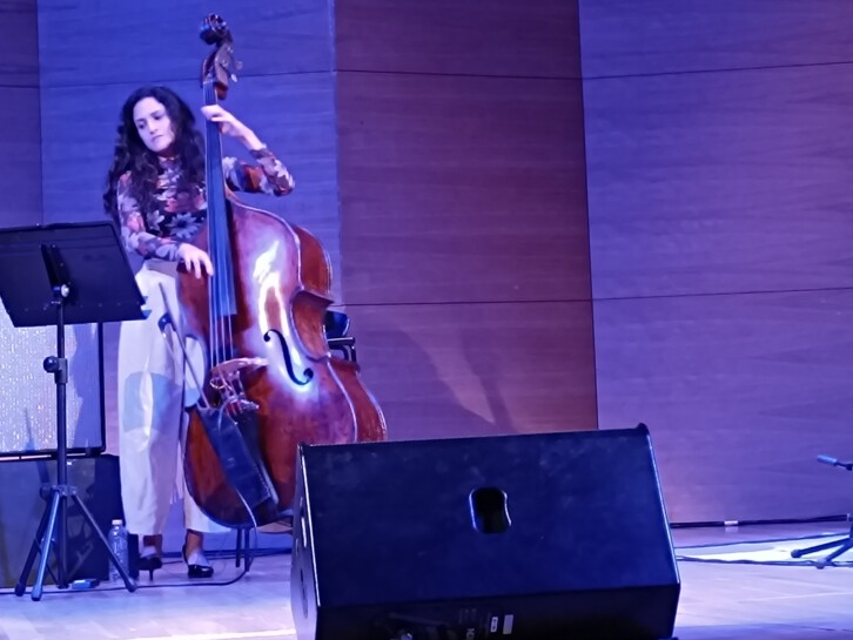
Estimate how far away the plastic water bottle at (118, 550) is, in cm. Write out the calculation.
Opposite edges: (116, 518), (122, 574)
Real span: about 17.7 cm
Apparent span = sqrt((122 - 116)^2 + (574 - 518)^2) = 56 px
Focal length: about 1890 px
Depth = focal length * real span / apparent span = 1890 * 17.7 / 56 = 597.4 cm
